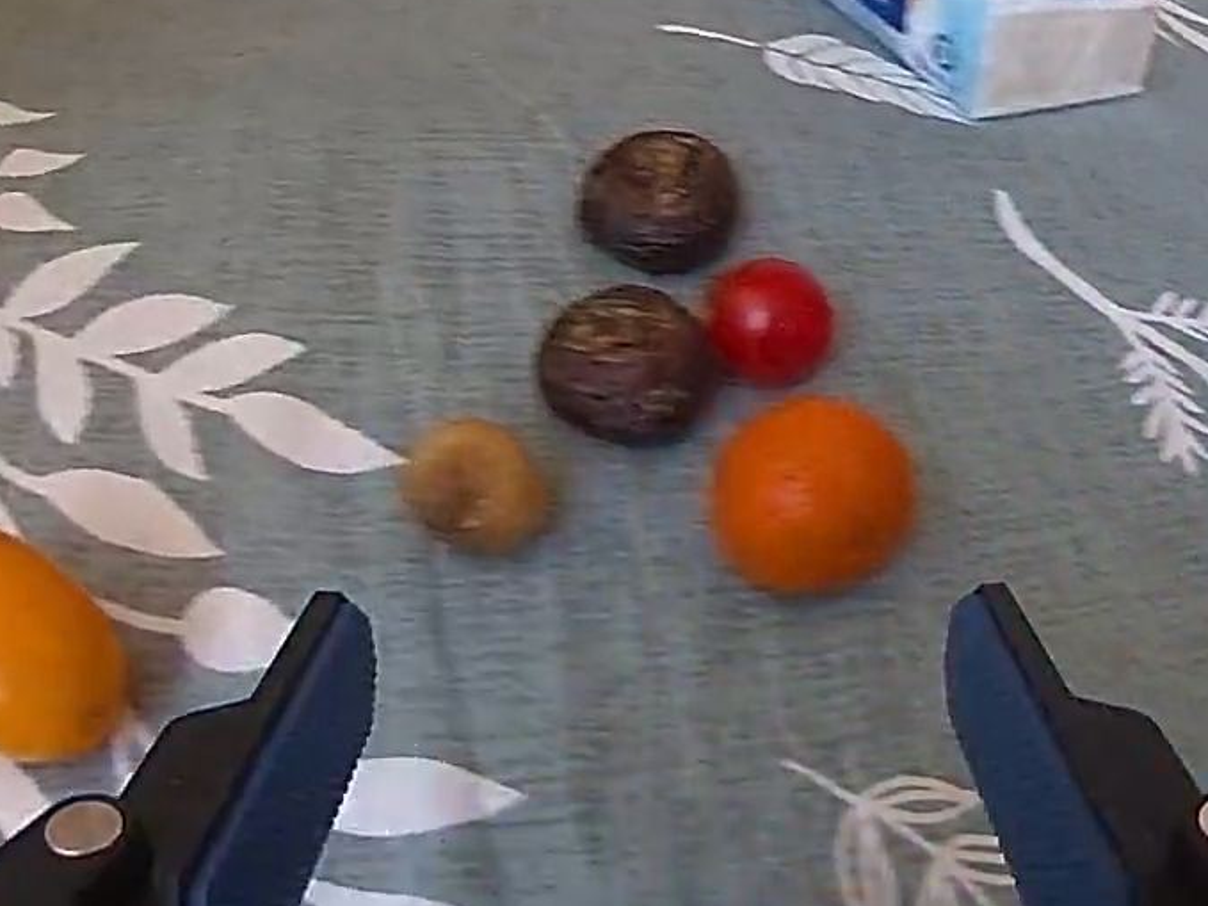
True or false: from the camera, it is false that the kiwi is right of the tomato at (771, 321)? true
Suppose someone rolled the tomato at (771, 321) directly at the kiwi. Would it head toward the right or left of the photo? left
